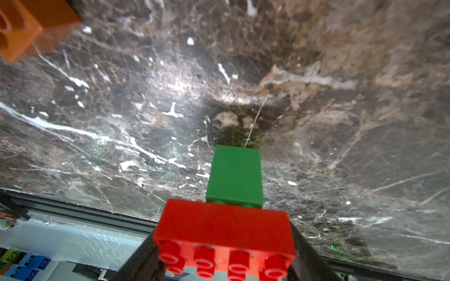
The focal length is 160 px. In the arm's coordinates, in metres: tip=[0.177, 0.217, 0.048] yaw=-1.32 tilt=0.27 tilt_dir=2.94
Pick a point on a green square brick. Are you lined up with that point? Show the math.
Green square brick: pixel (235, 183)
Where the gripper would land: (225, 229)
Offset right in the picture ≈ 0.004 m
Offset up in the picture ≈ 0.023 m
Picture right, in the arm's axes = (cos(yaw), sin(yaw)) = (cos(-1.32), sin(-1.32)) = (0.248, -0.969)
Picture up, in the arm's axes = (-sin(yaw), cos(yaw)) = (0.969, 0.248)
Move = offset right × picture right + offset up × picture up = 0.004 × (0.248, -0.969) + 0.023 × (0.969, 0.248) = (0.023, 0.002) m
Target = tip + move = (0.177, 0.217) + (0.023, 0.002) = (0.200, 0.219) m
Distance to move = √(0.023² + 0.002²) = 0.023 m
Lined up (within 0.02 m)? 0.023 ≥ 0.02, so no
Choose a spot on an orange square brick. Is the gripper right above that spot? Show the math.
Orange square brick: pixel (41, 26)
Where the gripper would land: (225, 229)
Offset right in the picture ≈ -0.075 m
Offset up in the picture ≈ 0.091 m
Picture right, in the arm's axes = (cos(yaw), sin(yaw)) = (cos(-1.32), sin(-1.32)) = (0.248, -0.969)
Picture up, in the arm's axes = (-sin(yaw), cos(yaw)) = (0.969, 0.248)
Move = offset right × picture right + offset up × picture up = -0.075 × (0.248, -0.969) + 0.091 × (0.969, 0.248) = (0.070, 0.095) m
Target = tip + move = (0.177, 0.217) + (0.070, 0.095) = (0.247, 0.312) m
Distance to move = √(0.070² + 0.095²) = 0.118 m
Lined up (within 0.02 m)? 0.118 ≥ 0.02, so no
